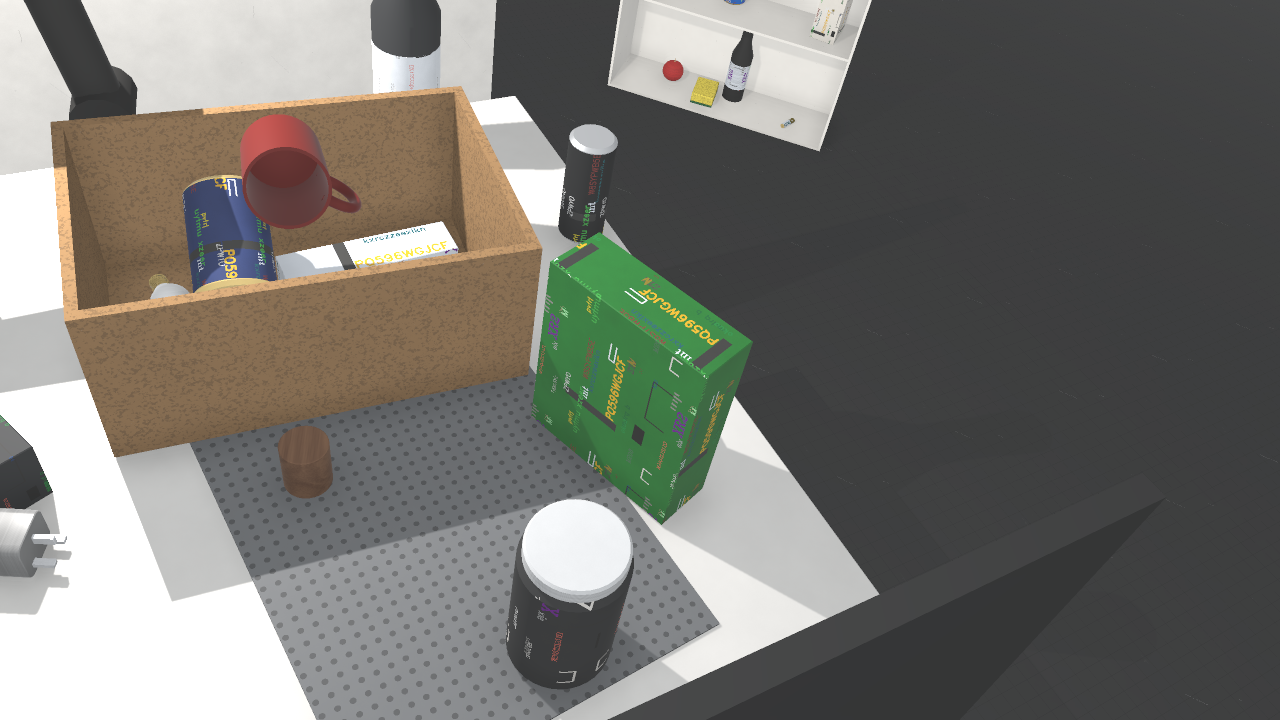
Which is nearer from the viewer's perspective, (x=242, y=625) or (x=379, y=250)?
(x=242, y=625)

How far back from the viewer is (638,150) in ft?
8.80

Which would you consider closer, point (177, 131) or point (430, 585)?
point (430, 585)

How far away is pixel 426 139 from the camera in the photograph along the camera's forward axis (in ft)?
3.51

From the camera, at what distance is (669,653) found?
83.9cm

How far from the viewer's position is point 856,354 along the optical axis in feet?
7.48

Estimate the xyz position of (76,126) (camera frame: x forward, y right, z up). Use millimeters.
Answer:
(911, -510, 211)

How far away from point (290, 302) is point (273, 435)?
156 millimetres

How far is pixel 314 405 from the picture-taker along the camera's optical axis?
0.93 m

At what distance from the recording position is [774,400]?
2144mm

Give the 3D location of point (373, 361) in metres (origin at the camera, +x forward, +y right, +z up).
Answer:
(0.918, -0.243, -0.001)

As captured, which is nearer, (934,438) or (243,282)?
(243,282)

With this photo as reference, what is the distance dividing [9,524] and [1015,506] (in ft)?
5.88

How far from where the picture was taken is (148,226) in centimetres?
101.4

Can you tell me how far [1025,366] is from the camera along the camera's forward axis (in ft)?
7.68

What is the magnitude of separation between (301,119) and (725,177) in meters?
1.78

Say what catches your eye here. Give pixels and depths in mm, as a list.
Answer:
- mug (288, 175): 965 mm
- plug (25, 542): 777 mm

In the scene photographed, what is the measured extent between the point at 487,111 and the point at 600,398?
590 millimetres
